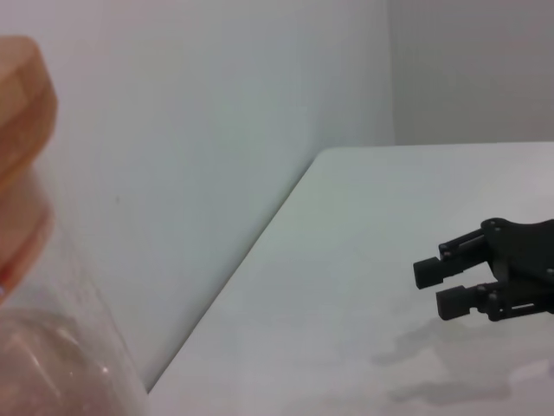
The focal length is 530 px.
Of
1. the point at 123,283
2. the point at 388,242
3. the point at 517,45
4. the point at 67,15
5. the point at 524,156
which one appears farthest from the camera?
the point at 517,45

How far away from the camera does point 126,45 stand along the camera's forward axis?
40.3 cm

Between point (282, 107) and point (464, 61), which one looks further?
point (464, 61)

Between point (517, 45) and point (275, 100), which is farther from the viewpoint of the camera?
point (517, 45)

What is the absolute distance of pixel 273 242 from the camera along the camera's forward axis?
1.966 feet

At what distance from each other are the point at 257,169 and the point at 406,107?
0.610 m

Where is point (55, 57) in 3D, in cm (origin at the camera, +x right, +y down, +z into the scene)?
(-13.9, -9.9, 34.5)

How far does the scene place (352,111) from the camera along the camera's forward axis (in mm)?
900

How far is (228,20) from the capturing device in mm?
532

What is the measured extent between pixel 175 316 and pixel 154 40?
0.794ft

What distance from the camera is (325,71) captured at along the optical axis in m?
0.775

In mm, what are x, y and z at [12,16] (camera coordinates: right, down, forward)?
(-153, -115, 315)

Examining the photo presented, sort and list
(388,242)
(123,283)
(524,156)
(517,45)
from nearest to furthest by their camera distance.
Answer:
1. (123,283)
2. (388,242)
3. (524,156)
4. (517,45)

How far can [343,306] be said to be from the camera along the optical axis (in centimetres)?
48.7

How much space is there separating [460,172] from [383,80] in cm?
44.5

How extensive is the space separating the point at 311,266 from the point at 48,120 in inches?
11.86

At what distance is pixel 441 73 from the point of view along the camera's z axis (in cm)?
104.9

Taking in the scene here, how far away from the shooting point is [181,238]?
485mm

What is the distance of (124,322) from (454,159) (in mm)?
483

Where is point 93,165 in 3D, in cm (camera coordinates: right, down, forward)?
(-12.8, -3.2, 38.0)

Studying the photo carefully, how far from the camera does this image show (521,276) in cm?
37.8

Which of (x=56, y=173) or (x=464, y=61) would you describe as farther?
(x=464, y=61)

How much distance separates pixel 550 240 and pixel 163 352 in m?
0.327
